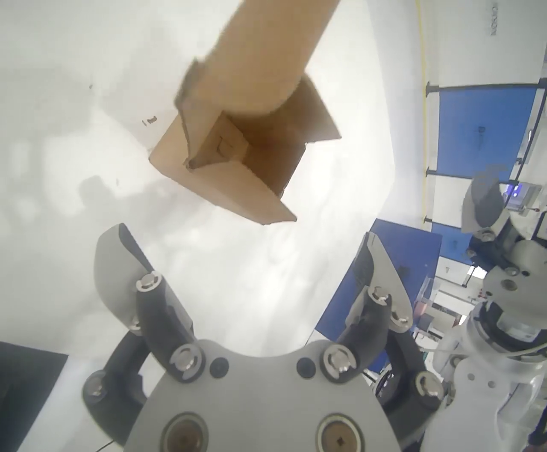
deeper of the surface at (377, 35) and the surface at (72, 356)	the surface at (377, 35)
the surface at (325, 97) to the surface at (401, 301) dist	12.1 inches
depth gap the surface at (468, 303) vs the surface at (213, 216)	171.6 inches
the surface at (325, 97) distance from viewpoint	11.6 inches
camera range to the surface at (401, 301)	3.3 inches
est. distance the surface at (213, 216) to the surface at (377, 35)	84.4 inches
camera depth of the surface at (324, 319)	21.3 inches
